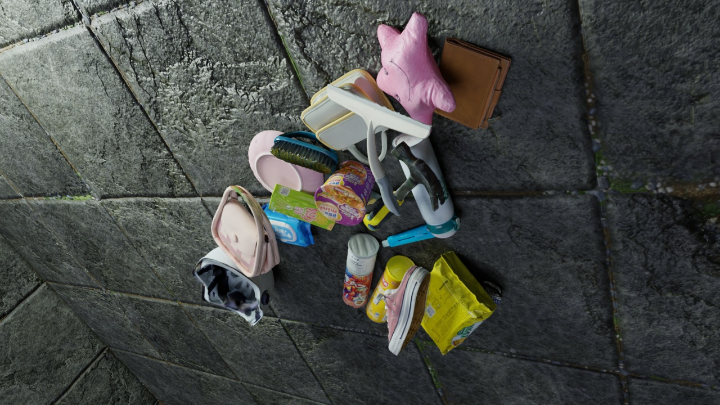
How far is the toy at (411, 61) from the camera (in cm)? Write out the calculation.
Opposite edges: (393, 28), (427, 125)
Actual size across the view ≈ 16.6 cm
Size in the image = √((427 - 393)² + (125 - 28)²) = 103 px
Focal length ≈ 520 px
Depth = focal length · actual size / size in the image = 520 · 16.6 / 103 = 83.8 cm
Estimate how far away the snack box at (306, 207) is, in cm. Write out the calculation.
Opposite edges: (270, 199), (335, 222)
Actual size across the view ≈ 15.6 cm
Size in the image = √((335 - 270)² + (222 - 199)²) = 69 px
Depth = focal length · actual size / size in the image = 520 · 15.6 / 69 = 117.6 cm
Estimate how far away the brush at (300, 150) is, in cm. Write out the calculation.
Opposite edges: (274, 140), (339, 160)
Actual size across the view ≈ 13.9 cm
Size in the image = √((339 - 274)² + (160 - 140)²) = 68 px
Depth = focal length · actual size / size in the image = 520 · 13.9 / 68 = 106.3 cm
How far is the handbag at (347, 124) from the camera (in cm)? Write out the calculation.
Opposite edges: (321, 88), (383, 158)
Actual size across the view ≈ 17.6 cm
Size in the image = √((383 - 321)² + (158 - 88)²) = 94 px
Depth = focal length · actual size / size in the image = 520 · 17.6 / 94 = 97.4 cm
